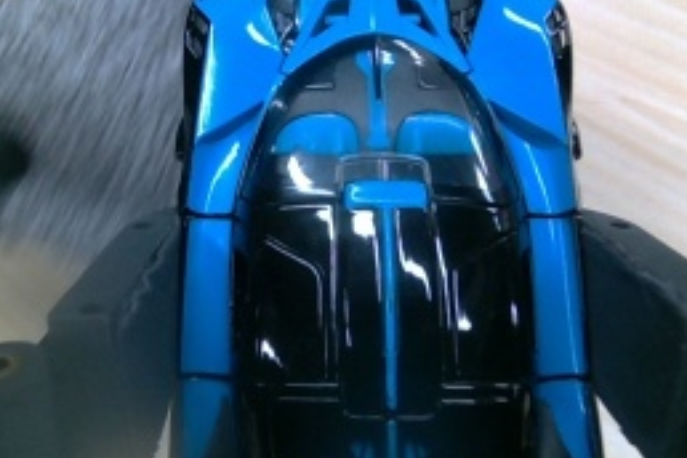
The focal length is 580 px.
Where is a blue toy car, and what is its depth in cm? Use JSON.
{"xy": [382, 406], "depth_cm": 7.1}
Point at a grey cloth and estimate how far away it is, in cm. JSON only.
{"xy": [57, 59], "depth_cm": 13.4}
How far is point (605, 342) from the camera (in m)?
0.077
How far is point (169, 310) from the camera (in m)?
0.076
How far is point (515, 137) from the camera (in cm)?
8.0
